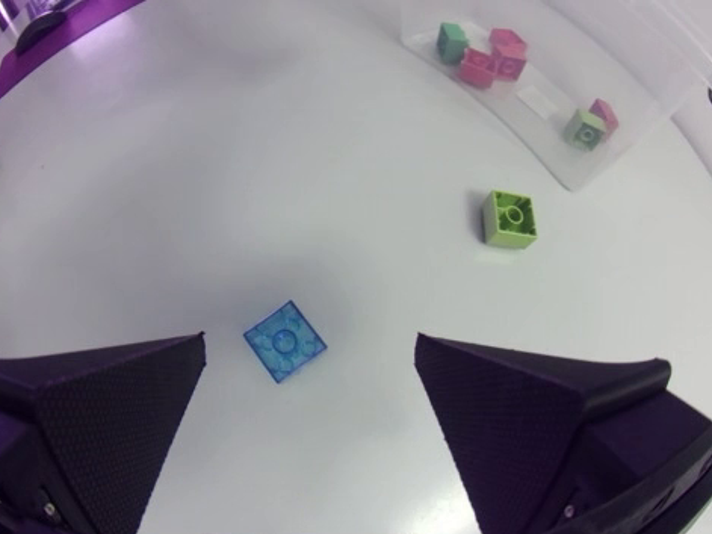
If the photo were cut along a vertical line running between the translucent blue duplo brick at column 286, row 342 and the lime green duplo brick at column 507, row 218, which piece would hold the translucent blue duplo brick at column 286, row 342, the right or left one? left
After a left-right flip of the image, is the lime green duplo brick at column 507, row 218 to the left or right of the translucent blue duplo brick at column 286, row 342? left
